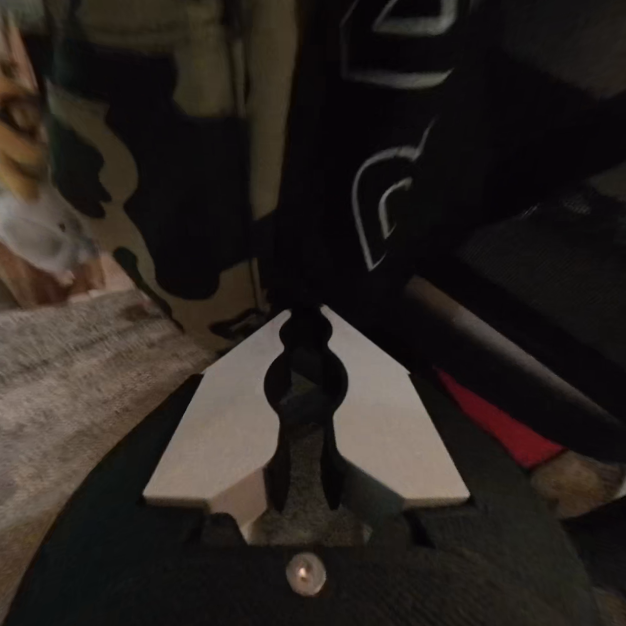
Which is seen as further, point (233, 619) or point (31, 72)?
point (31, 72)

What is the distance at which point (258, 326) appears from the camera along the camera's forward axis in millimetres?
177

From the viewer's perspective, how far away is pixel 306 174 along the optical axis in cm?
13.1

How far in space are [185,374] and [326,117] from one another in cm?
73.5

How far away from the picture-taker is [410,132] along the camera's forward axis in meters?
0.120

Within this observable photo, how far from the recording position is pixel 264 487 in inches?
2.65

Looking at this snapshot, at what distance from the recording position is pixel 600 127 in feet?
0.498

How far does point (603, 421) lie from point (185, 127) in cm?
26.7

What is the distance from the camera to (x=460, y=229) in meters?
0.205

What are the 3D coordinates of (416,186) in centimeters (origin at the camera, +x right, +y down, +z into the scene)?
(4.2, -5.2, 14.5)

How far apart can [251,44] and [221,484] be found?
0.327 feet

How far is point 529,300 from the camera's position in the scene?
0.680ft

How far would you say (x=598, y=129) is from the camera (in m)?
0.152

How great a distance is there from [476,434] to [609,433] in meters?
0.203

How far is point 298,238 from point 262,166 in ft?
0.142

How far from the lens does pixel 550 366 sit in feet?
0.674

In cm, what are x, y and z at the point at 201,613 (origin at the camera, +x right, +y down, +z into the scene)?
(-1.5, 4.1, 4.2)

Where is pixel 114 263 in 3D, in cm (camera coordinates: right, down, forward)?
(-56.3, -13.6, 94.7)

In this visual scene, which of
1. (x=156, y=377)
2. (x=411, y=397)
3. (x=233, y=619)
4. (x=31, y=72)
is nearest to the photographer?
(x=233, y=619)

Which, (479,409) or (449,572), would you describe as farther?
(479,409)

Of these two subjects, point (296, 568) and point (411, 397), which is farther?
point (411, 397)

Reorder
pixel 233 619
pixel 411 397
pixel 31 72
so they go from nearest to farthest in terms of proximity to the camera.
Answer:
pixel 233 619 < pixel 411 397 < pixel 31 72

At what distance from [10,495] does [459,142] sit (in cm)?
75.4
